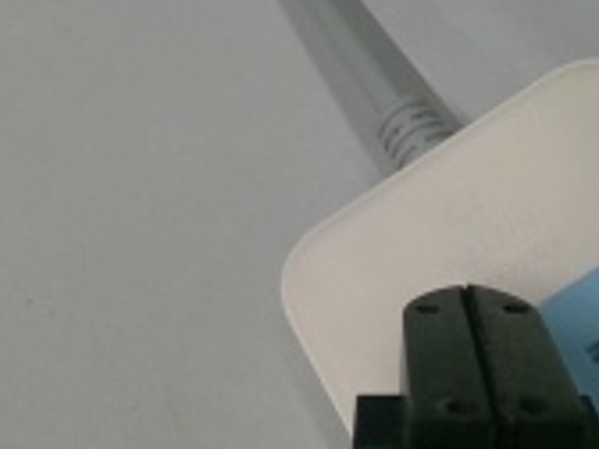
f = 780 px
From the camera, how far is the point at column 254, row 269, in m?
0.166 m.
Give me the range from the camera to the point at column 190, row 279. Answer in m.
0.171 m.
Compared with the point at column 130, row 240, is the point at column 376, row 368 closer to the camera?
Yep.
